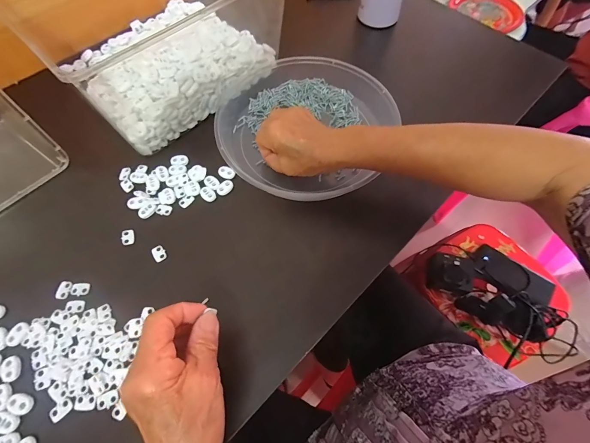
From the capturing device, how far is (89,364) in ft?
0.938

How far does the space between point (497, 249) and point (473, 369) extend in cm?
42.4

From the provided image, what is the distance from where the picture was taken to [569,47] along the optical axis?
2.831 ft

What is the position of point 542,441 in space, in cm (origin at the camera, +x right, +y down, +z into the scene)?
(15.5, 13.8, 18.6)

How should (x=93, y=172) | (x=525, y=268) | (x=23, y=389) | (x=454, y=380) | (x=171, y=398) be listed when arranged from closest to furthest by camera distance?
(x=171, y=398)
(x=23, y=389)
(x=454, y=380)
(x=93, y=172)
(x=525, y=268)

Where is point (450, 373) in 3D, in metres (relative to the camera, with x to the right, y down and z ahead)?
(0.178, 0.174, 0.340)

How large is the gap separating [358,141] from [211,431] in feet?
0.893

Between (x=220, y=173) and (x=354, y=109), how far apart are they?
217 mm

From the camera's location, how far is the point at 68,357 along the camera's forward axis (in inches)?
11.37

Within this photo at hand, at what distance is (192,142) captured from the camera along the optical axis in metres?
0.413

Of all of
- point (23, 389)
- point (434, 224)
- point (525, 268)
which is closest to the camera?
point (23, 389)

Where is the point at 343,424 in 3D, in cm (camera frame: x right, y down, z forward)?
(5.8, 24.0, 35.2)

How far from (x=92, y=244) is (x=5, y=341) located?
11.7cm

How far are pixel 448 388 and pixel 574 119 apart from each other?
0.687m

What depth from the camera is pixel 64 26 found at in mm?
483

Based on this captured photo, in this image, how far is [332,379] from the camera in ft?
2.458

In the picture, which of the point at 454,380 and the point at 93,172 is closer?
the point at 454,380

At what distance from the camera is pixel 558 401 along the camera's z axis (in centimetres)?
18.6

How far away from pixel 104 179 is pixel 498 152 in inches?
17.26

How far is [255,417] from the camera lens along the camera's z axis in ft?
1.629

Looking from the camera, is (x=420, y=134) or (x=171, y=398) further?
(x=420, y=134)

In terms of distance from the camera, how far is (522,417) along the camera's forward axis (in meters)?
0.197

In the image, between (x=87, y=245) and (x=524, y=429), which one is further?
(x=87, y=245)
